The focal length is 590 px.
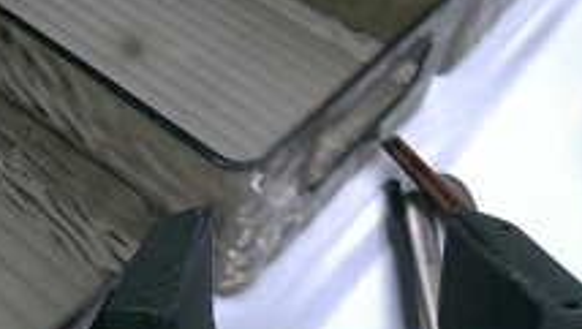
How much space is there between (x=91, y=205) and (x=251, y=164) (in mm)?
53

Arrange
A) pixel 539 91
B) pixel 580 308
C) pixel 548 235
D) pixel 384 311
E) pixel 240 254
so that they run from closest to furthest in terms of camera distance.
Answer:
1. pixel 580 308
2. pixel 240 254
3. pixel 384 311
4. pixel 548 235
5. pixel 539 91

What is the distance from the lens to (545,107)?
0.311 metres

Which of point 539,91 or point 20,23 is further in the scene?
point 539,91

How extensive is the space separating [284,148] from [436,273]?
0.329 ft

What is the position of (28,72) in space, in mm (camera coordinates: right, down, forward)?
(-90, -31, 203)

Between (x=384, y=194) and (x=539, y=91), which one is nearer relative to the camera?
(x=384, y=194)

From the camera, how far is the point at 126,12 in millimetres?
314

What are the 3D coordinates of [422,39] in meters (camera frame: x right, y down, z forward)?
(0.049, -0.046, 0.227)

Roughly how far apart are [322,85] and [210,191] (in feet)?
0.450

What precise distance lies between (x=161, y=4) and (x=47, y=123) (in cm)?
17.7

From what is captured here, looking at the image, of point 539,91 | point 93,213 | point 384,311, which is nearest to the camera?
point 93,213

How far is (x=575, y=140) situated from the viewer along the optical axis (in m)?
0.298

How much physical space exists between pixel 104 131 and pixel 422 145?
0.152m

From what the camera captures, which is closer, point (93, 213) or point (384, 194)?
point (93, 213)

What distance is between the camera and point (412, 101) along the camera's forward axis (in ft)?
0.898

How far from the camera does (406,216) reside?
251 mm

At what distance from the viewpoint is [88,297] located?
208 millimetres

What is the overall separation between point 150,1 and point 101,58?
1.98 inches

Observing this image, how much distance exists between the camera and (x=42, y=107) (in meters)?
0.214

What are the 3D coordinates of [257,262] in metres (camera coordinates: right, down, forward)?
(-0.013, 0.036, 0.214)

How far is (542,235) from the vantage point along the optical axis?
0.843ft

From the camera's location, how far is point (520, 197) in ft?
0.884
